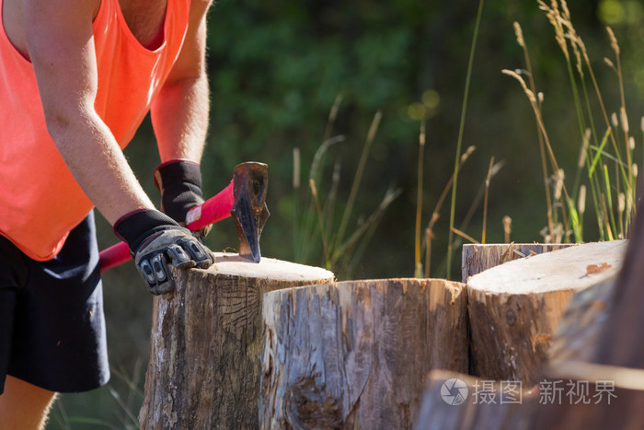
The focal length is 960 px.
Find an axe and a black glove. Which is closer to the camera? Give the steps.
Axe: pixel (218, 209), depth ≈ 198.5 cm
Black glove: pixel (160, 247), depth ≈ 172.9 cm
Compare the depths: 172.9 < 198.5
Answer: black glove
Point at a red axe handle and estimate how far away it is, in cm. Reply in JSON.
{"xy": [193, 224], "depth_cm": 202.4}
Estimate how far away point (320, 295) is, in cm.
157.0
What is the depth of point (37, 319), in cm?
210.4
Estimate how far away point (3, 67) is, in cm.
191.2
